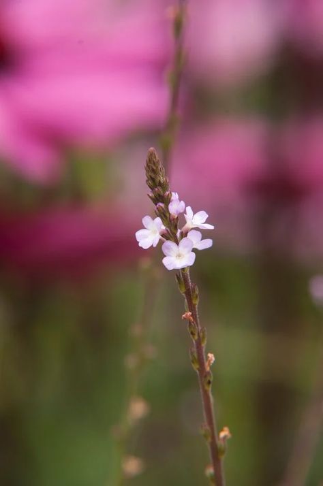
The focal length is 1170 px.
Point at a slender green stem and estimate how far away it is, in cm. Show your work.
Position in the image: (136, 362)
Endpoints: (118, 484), (152, 260)
Span in the image = √((152 − 118)² + (484 − 260)²) = 227 px
Actual span ≈ 4.4 cm
Distance = focal length × actual span ÷ span in the image = 1170 × 4.4 ÷ 227 = 22.7 cm
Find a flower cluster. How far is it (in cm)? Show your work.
Position in the image: (171, 220)
Endpoints: (148, 152), (187, 265)
Span in the image = √((187 − 148)² + (265 − 152)²) = 120 px
Actual span ≈ 1.7 cm
Distance = focal length × actual span ÷ span in the image = 1170 × 1.7 ÷ 120 = 16.6 cm
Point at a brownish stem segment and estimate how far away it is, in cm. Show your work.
Position in the image: (203, 387)
Endpoints: (187, 269), (221, 485)
Span in the image = √((221 − 187)² + (485 − 269)²) = 219 px
Actual span ≈ 3.1 cm
Distance = focal length × actual span ÷ span in the image = 1170 × 3.1 ÷ 219 = 16.6 cm
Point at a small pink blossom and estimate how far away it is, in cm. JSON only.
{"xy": [178, 254], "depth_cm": 15.9}
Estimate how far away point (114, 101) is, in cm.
30.5
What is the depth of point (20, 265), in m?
0.319
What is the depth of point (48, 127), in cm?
29.8
